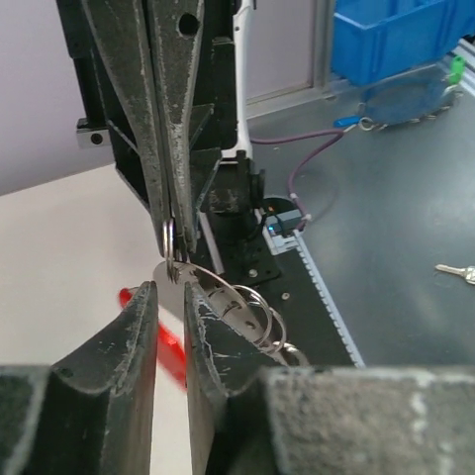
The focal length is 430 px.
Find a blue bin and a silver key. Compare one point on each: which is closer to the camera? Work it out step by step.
Blue bin: at (395, 35), depth ≈ 71.9 cm
Silver key: at (473, 274), depth ≈ 51.4 cm
Comparison: 51.4 < 71.9
Answer: silver key
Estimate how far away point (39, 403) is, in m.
0.03
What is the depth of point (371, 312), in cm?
51.5
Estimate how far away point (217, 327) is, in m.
0.10
